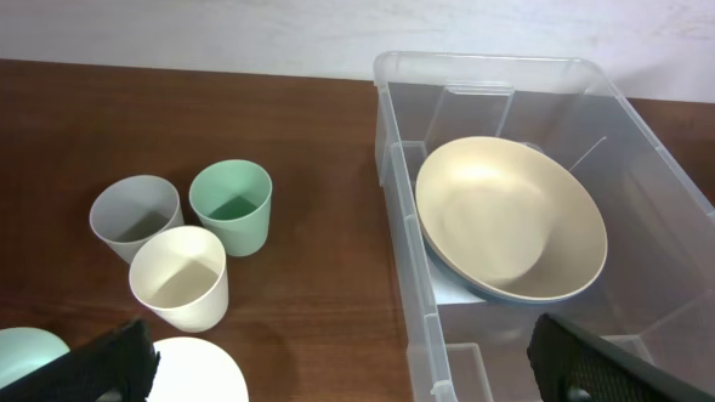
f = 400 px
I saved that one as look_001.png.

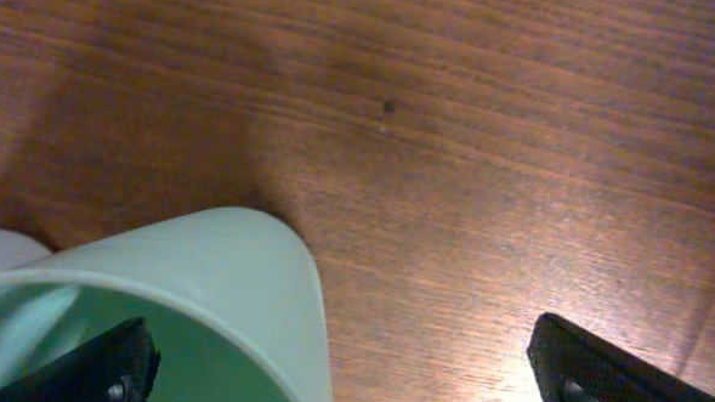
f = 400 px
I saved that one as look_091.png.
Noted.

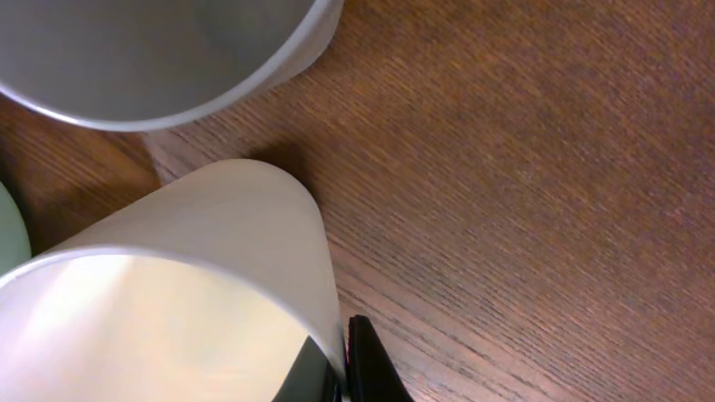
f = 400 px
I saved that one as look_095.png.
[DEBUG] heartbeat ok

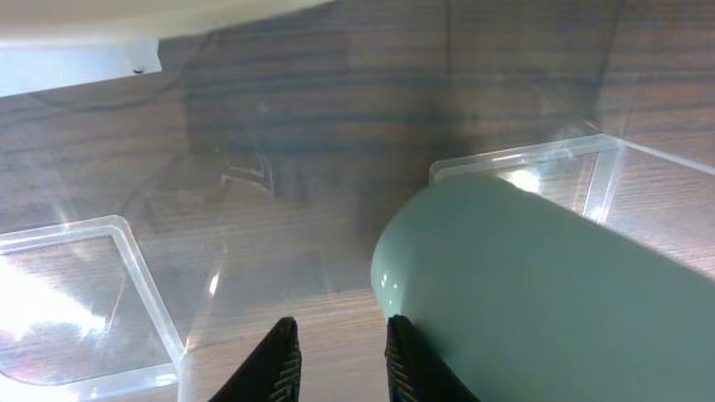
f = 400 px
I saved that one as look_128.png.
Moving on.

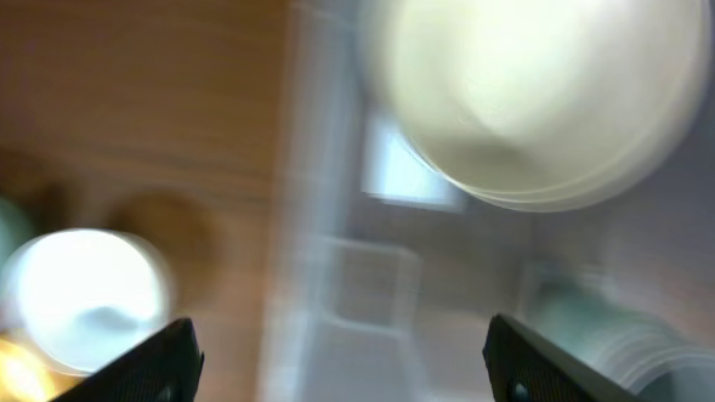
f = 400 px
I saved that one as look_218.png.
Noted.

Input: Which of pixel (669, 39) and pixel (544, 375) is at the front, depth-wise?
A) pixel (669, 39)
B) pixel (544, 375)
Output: B) pixel (544, 375)
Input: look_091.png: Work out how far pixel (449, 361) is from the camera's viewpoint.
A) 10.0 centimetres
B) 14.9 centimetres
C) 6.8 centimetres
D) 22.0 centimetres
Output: B) 14.9 centimetres
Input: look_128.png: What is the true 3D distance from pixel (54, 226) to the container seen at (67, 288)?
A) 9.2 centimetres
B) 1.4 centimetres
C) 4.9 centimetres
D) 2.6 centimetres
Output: D) 2.6 centimetres
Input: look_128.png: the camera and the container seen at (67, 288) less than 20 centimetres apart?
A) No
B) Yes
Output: B) Yes
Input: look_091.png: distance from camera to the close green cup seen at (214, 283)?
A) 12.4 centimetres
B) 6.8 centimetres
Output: B) 6.8 centimetres
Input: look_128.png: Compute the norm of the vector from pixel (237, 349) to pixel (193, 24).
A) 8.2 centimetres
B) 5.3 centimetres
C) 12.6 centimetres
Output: C) 12.6 centimetres
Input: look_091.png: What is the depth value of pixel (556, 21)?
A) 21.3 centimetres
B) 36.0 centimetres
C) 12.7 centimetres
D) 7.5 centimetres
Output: C) 12.7 centimetres
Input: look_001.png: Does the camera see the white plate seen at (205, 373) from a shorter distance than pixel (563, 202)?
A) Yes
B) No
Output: A) Yes
